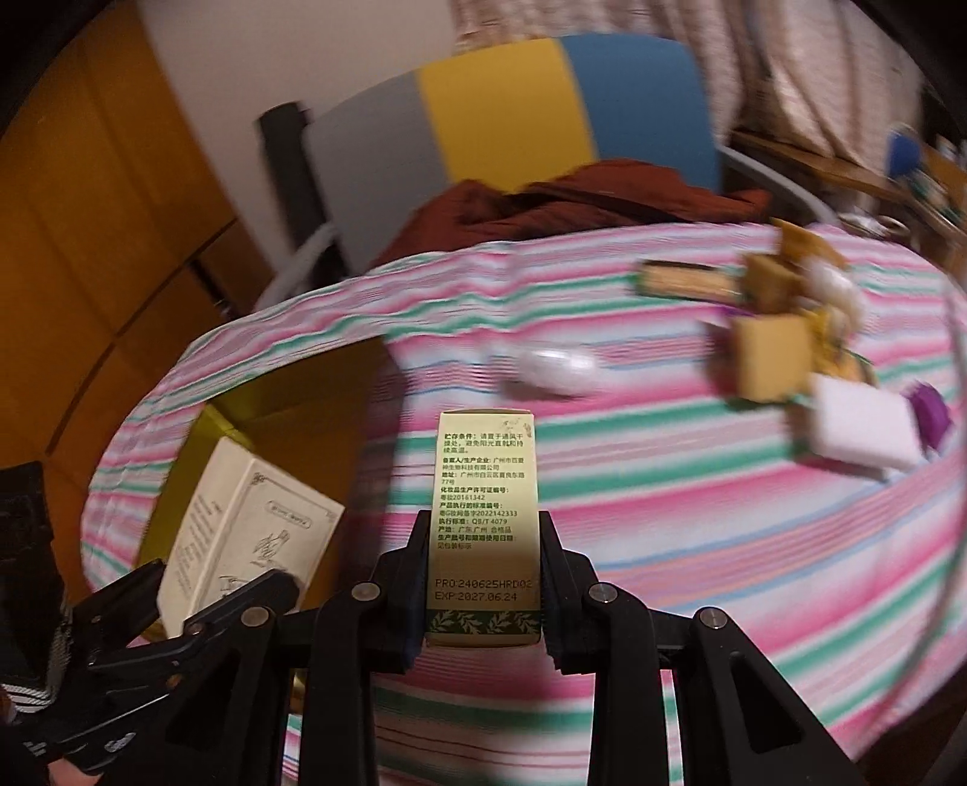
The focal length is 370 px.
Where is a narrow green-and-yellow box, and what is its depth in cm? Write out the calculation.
Pixel: (484, 526)
Endpoints: (430, 528), (539, 528)
Apparent span = 539 - 430 = 109 px
Real span: about 3.0 cm
Depth = focal length * real span / apparent span = 370 * 3.0 / 109 = 10.2 cm
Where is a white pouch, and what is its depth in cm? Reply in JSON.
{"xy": [556, 369], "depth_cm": 23.7}
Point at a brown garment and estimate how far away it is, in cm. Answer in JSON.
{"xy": [575, 200], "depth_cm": 49.2}
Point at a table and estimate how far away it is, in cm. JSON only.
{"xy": [726, 545], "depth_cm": 16.6}
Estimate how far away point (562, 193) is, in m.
0.497
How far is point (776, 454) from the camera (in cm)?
18.6
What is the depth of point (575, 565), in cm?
9.2
